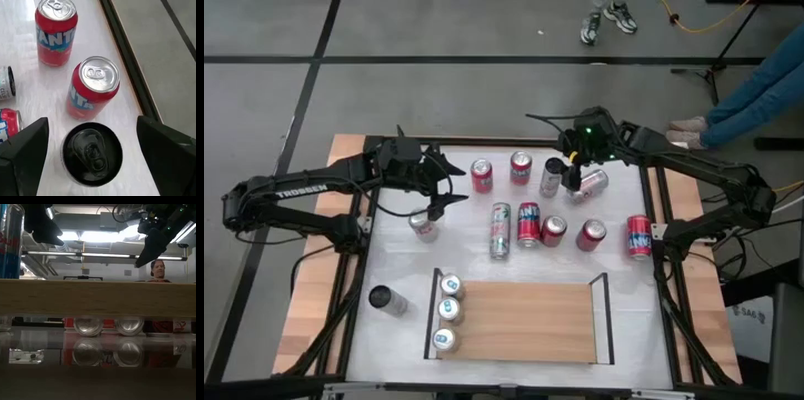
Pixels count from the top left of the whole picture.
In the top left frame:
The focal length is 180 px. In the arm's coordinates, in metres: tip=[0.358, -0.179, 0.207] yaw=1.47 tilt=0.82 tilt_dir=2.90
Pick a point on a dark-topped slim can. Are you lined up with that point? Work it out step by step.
Dark-topped slim can: at (92, 151)
Spot straight below the gripper: (77, 146)
Gap right in the picture: about 0.013 m
Gap up in the picture: about -0.004 m
Picture right, in the arm's axes = (cos(yaw), sin(yaw)) = (cos(1.47), sin(1.47)) = (0.101, 0.995)
Picture up, in the arm's axes = (-sin(yaw), cos(yaw)) = (-0.995, 0.101)
Move = gap right * picture right + gap up * picture up = 0.013 * (0.101, 0.995) + (-0.004) * (-0.995, 0.101) = (0.005, 0.013) m
Goal = tip + move = (0.358, -0.179) + (0.005, 0.013) = (0.363, -0.166) m
Length of the move = sqrt(0.005^2 + 0.013^2) = 0.014 m
Lined up (within 0.02 m)? 0.014 < 0.02, so yes
